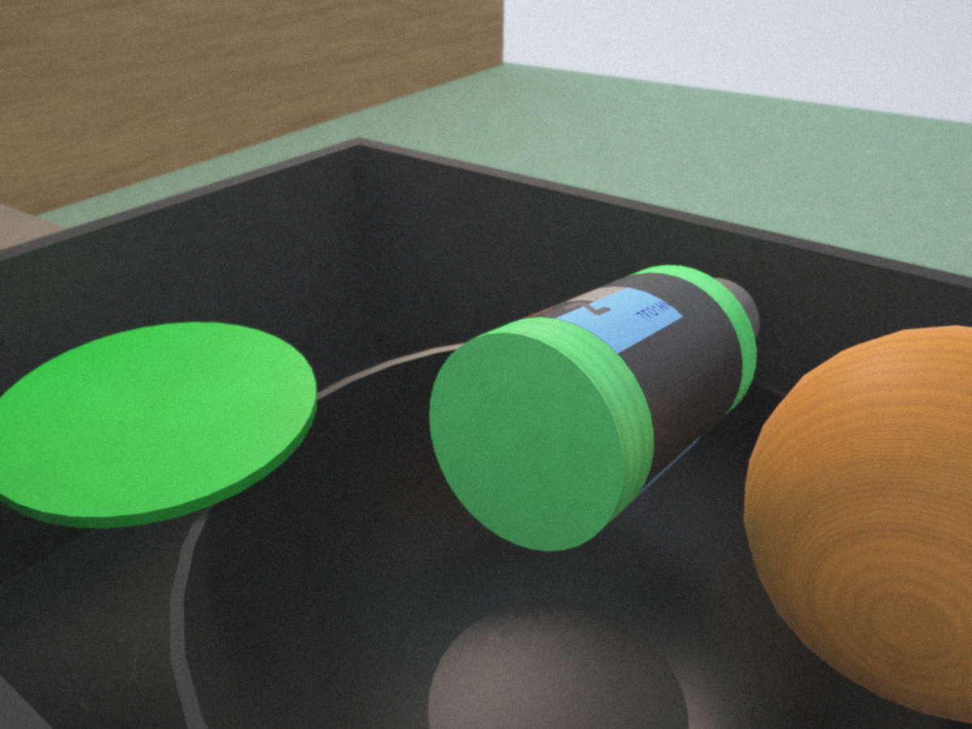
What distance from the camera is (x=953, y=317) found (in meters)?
0.243

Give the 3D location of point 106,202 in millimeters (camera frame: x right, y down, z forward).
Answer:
(-1383, -592, 2803)

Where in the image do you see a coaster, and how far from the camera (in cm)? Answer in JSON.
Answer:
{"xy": [151, 424], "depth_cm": 22.9}

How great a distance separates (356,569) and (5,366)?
13.8 centimetres

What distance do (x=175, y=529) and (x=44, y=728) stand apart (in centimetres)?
20.9

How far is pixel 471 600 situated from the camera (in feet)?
0.894

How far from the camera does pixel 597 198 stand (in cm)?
30.3

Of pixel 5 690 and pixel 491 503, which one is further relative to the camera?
pixel 491 503

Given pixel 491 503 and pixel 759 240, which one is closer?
pixel 491 503

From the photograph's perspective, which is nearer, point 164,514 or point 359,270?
point 164,514

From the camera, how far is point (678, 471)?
28.2cm

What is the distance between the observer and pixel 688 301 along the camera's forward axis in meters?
0.205

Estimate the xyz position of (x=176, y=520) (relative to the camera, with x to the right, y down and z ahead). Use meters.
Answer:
(-0.126, 0.064, 0.315)

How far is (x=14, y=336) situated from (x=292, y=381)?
0.099 meters

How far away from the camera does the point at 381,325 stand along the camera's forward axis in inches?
16.19

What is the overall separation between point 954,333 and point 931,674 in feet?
0.203

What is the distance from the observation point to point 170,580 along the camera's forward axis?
0.943 feet

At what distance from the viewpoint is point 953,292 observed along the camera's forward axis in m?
0.239
